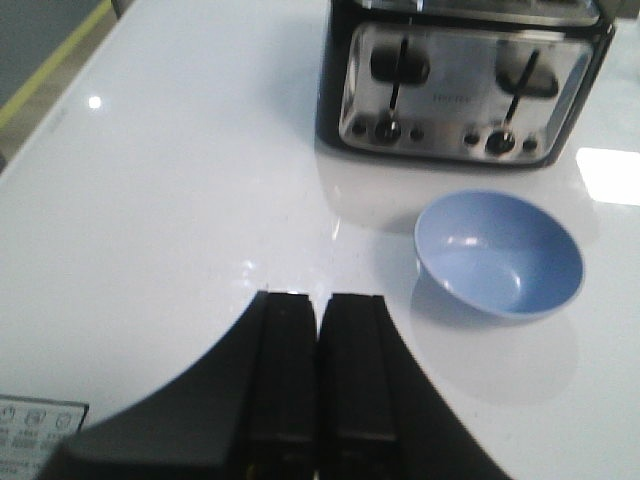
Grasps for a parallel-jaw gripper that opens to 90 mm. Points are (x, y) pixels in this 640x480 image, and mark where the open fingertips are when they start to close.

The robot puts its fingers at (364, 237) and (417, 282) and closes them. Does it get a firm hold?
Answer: No

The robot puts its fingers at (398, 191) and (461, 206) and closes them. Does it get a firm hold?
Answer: No

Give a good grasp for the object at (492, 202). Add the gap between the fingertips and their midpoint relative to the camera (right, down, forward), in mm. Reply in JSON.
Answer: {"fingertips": [[389, 227], [457, 244]], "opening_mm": 61, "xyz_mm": [90, 16, 432]}

